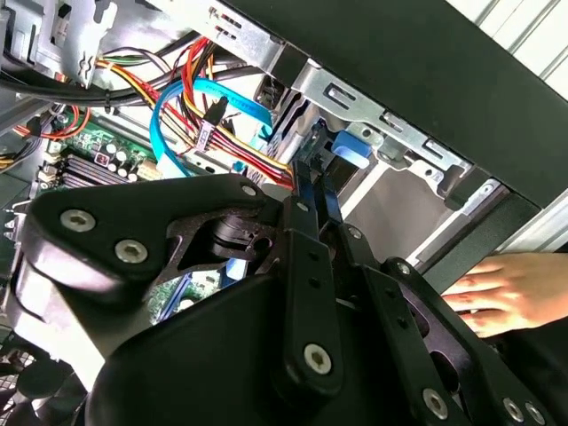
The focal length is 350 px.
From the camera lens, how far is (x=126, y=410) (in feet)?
0.167

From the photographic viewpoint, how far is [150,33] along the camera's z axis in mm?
263

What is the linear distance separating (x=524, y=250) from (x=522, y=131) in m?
0.333

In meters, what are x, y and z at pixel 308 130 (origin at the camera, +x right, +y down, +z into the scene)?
(0.012, -0.037, 0.162)

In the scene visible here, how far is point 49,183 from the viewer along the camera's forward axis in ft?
1.032

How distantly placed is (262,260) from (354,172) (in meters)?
0.072

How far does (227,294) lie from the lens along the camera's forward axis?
80 mm

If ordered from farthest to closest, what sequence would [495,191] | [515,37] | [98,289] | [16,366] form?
[16,366]
[515,37]
[495,191]
[98,289]

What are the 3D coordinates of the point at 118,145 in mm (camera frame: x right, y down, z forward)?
(-140, -56, 298)

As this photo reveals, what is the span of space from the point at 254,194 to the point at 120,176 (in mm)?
239

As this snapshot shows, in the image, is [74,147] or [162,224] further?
[74,147]

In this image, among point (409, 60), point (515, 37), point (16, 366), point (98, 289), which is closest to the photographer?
point (98, 289)

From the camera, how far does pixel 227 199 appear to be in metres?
0.102

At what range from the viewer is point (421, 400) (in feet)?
0.213

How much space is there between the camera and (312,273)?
0.087 metres

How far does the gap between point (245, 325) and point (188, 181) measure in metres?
0.046

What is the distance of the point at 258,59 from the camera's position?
12.2 centimetres

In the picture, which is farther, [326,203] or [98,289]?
[326,203]

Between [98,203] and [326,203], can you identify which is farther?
[326,203]

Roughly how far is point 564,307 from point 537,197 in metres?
0.327

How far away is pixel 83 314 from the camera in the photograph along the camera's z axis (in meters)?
0.066

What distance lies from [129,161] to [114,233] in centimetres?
25.8

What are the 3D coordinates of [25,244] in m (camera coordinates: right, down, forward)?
(-0.050, 0.006, 0.067)
